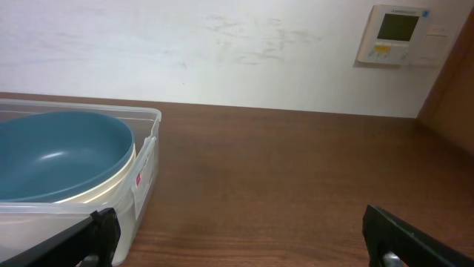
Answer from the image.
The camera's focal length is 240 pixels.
Say the move that gets the fingers lined up with the container @ (32, 221). Use inches. No need to be exact. Use a full sentence.
Before approaching the container @ (32, 221), the arm must first move 6 inches to the left and 3 inches down.
How far ahead along the tool axis is the container @ (32, 221) from the TCP? Use inches. No need to be exact. Use a full sentence.
Moving straight along its axis, the tool tip reaches the level of the container @ (32, 221) after 3 inches.
